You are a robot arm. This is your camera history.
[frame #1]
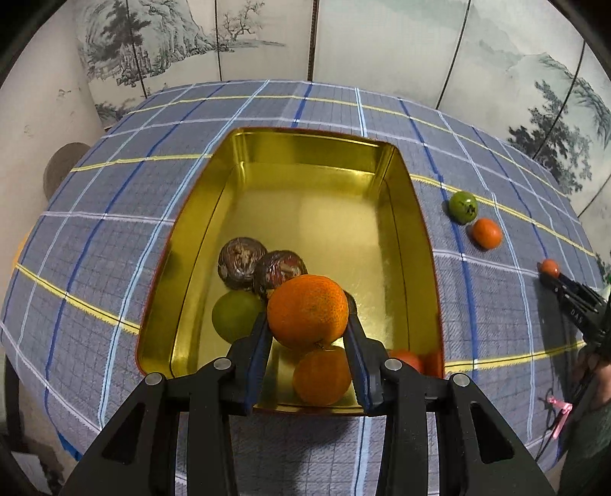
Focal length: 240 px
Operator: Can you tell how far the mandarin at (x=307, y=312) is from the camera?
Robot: Approx. 9.5 cm.
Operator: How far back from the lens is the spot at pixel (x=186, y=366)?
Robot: Approx. 14.0 cm.
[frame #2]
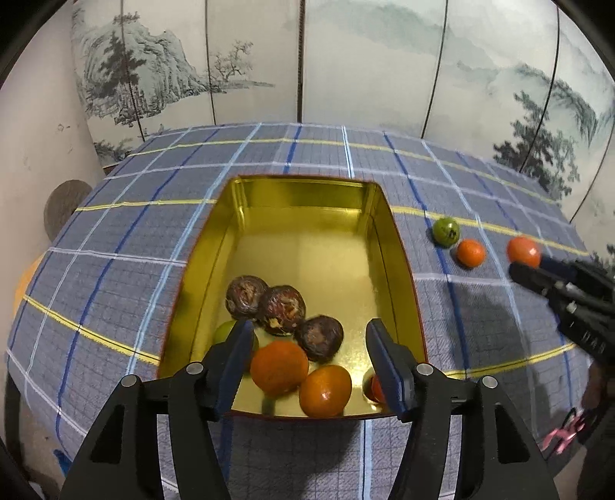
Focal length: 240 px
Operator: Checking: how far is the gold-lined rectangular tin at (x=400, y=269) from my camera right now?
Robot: Approx. 19.3 cm.
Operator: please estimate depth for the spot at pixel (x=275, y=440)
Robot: Approx. 13.5 cm.
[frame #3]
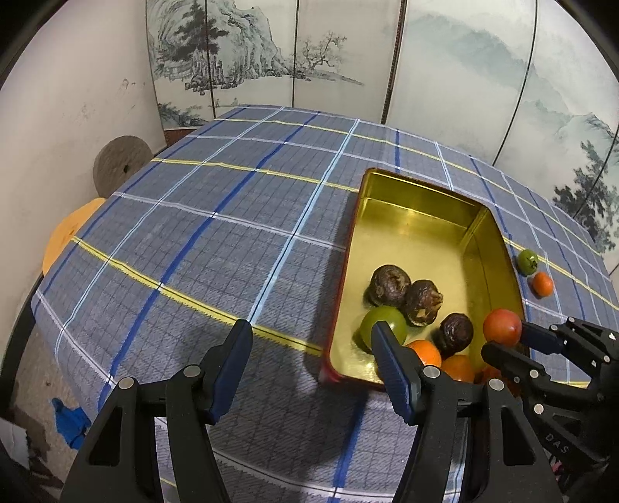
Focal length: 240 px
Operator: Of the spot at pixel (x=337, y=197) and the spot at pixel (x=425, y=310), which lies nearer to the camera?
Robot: The spot at pixel (x=425, y=310).
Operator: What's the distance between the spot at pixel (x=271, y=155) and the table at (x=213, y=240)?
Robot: Approx. 20.0 cm.
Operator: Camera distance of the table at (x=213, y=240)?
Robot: Approx. 24.2 cm.
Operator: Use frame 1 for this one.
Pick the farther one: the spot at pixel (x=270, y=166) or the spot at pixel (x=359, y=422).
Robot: The spot at pixel (x=270, y=166).
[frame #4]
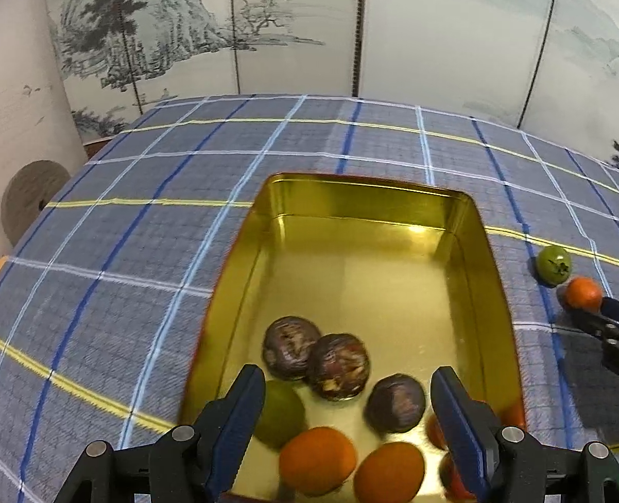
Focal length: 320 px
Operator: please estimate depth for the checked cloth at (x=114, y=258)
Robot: Approx. 27.7 cm.
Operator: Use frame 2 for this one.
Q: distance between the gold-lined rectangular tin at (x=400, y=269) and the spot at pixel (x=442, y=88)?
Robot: Approx. 87.2 cm.
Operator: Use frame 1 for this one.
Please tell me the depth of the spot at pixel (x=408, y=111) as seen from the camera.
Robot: Approx. 38.8 cm.
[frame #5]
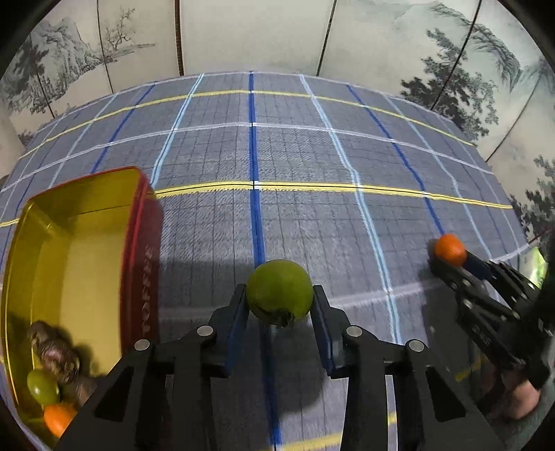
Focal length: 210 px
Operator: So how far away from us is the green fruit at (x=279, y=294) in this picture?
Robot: Approx. 9.5 cm.
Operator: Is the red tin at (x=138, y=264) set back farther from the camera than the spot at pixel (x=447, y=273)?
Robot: No.
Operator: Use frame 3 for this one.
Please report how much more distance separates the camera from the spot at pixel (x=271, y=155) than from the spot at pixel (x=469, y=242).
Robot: Approx. 10.0 cm.
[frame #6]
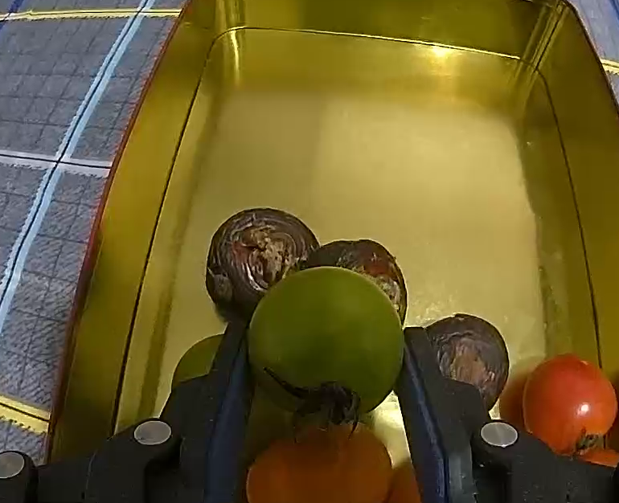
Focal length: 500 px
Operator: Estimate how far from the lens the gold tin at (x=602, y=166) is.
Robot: Approx. 17.2 cm.
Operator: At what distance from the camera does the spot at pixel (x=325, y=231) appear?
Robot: Approx. 18.9 cm.
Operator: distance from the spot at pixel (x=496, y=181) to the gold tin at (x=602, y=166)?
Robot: Approx. 4.8 cm.
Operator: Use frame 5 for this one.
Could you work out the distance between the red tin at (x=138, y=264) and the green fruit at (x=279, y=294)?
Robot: Approx. 8.9 cm.
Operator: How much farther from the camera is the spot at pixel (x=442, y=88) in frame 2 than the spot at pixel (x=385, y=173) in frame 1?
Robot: 36.1 cm.
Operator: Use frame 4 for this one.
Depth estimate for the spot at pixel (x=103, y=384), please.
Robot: Approx. 18.8 cm.
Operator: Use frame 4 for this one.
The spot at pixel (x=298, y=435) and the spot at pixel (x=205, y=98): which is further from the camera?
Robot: The spot at pixel (x=205, y=98).
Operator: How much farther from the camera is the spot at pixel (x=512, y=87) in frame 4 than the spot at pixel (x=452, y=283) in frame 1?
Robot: 47.9 cm.
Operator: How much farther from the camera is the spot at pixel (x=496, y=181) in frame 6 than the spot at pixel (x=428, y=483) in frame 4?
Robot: 6.5 cm.
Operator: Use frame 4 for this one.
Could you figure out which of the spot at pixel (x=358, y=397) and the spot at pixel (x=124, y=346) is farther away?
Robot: The spot at pixel (x=124, y=346).
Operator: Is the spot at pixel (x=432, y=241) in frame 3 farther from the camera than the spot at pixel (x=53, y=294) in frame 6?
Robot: Yes.
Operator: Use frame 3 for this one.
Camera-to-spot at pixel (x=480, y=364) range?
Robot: Approx. 16.7 cm.
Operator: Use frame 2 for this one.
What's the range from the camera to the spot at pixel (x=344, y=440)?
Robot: Approx. 13.6 cm.
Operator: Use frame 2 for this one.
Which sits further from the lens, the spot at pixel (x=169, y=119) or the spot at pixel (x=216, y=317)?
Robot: The spot at pixel (x=169, y=119).
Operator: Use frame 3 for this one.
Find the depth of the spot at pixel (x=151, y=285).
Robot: Approx. 20.2 cm.
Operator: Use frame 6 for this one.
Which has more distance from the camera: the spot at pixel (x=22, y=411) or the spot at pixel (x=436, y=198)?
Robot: The spot at pixel (x=436, y=198).
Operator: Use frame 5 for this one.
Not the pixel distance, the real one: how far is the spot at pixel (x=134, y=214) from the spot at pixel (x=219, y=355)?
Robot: Approx. 10.1 cm.
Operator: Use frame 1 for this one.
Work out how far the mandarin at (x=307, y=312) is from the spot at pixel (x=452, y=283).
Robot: Approx. 16.4 cm.
